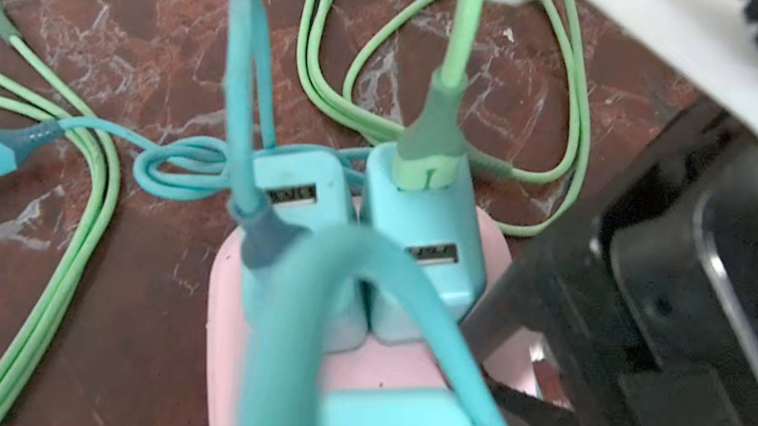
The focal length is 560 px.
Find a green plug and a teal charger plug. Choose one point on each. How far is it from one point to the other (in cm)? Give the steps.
Green plug: at (432, 149), depth ≈ 12.2 cm
Teal charger plug: at (427, 218), depth ≈ 13.3 cm
Gap across the image ≈ 1.3 cm
Depth gap = 13.3 - 12.2 = 1.1 cm
Total distance = sqrt(gap across the image^2 + depth gap^2) = sqrt(1.3^2 + 1.1^2) = 1.7 cm
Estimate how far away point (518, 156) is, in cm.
22.4
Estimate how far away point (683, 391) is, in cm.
7.8
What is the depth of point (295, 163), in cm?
13.4
